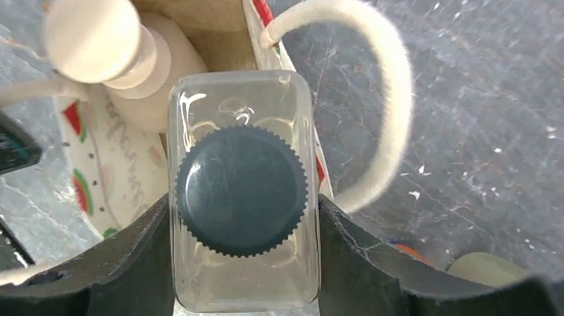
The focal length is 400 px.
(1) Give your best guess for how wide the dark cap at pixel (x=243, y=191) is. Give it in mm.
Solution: 38 mm
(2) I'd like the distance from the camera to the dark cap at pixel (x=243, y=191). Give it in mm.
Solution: 114 mm
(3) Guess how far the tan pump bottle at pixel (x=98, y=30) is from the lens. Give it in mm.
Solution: 189 mm
